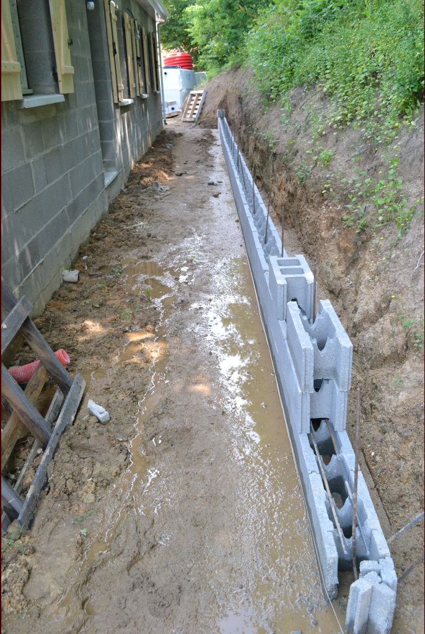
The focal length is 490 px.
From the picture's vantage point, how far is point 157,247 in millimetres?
7344

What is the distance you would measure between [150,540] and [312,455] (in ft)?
3.59

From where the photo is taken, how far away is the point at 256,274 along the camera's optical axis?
19.1ft

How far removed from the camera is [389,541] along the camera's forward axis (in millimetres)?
2492

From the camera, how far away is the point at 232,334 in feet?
16.6

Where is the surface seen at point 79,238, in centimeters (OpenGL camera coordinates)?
(-186, 110, -686)

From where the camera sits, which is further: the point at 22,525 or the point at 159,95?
the point at 159,95

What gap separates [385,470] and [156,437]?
1.62m

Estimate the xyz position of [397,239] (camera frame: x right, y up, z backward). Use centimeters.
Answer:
(143, 60, -380)

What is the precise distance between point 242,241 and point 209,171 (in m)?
5.41

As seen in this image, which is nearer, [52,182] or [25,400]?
[25,400]

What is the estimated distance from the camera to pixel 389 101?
4.77 metres

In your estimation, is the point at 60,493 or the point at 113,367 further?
the point at 113,367

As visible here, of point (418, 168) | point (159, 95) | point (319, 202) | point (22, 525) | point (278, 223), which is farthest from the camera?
point (159, 95)

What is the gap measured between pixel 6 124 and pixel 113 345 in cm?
222

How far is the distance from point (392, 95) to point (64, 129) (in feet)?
12.7

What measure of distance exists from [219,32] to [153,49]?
22.8ft

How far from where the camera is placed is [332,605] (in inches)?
98.3

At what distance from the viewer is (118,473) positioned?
132 inches

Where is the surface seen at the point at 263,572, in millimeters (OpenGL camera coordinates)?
(280, -1402, -2689)

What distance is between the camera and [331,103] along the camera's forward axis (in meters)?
6.46

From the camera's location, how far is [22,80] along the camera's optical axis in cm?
541

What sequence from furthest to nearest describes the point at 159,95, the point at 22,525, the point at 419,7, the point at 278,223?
the point at 159,95 → the point at 278,223 → the point at 419,7 → the point at 22,525
